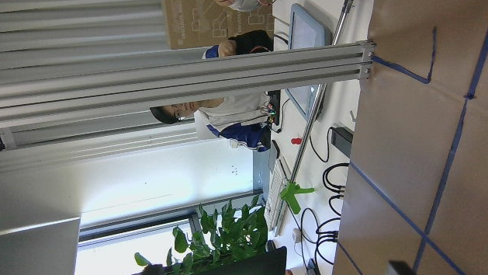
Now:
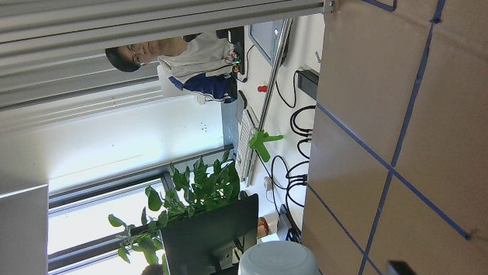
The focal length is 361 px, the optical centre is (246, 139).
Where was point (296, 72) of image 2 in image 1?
[330, 129]
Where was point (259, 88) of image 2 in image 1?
[293, 140]
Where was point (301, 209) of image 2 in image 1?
[330, 266]
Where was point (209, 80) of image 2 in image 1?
[244, 129]
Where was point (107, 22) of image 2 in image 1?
[159, 83]
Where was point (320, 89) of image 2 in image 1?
[354, 149]
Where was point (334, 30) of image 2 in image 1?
[369, 95]
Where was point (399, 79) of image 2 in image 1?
[433, 148]
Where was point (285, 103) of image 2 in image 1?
[318, 157]
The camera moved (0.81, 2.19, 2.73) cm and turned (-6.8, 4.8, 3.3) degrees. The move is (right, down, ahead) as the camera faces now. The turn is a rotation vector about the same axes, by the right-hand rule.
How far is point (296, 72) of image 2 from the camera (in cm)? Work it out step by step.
Match in image 1: (330, 129)
Lens distortion: small
Corrected for the turn = (330, 129) rotated by (6.8, -4.8, -3.3) degrees = (297, 82)
Parallax in y = 82 - 72 = 10 px
Pixels from centre = 82 - 139 = -57 px
Depth = (focal length · move down - pixels from centre · move ahead) / parallax = (361 · 2.19 - (-57) · 2.73) / 10 = (790.59 - (-155.61)) / 10 = 946.2 / 10 = 94.6 cm
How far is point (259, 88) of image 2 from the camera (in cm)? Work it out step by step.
Match in image 1: (293, 140)
Lens distortion: small
Corrected for the turn = (293, 140) rotated by (6.8, -4.8, -3.3) degrees = (261, 95)
Parallax in y = 95 - 88 = 7 px, too small to triangulate
Depth ≈ 118.0 cm
